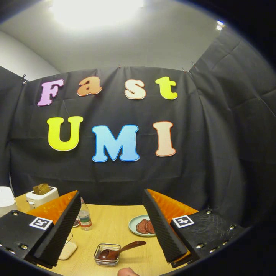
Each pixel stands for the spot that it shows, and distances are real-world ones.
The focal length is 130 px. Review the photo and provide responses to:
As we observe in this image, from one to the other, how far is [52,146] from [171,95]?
1.145 metres

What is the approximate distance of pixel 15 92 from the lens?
0.757 meters

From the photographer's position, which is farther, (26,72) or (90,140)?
(26,72)

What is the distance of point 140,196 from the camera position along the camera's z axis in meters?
0.819

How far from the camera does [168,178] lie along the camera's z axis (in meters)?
0.858

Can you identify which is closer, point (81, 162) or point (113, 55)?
point (81, 162)

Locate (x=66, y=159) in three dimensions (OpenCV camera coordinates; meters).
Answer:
(-0.543, 0.190, 0.827)

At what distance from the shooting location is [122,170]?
2.802 ft

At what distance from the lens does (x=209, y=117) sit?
2.894 feet

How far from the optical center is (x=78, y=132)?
872 mm

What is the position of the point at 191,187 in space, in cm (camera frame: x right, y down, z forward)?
(43.6, 42.0, 82.1)

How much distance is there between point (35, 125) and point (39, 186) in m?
0.677

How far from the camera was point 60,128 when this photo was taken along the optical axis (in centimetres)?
85.4

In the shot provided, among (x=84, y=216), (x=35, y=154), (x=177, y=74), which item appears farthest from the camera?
(x=177, y=74)

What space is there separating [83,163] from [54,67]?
2752mm

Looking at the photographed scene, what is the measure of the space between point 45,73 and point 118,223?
2.997 meters

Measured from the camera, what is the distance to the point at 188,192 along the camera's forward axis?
81.2 centimetres
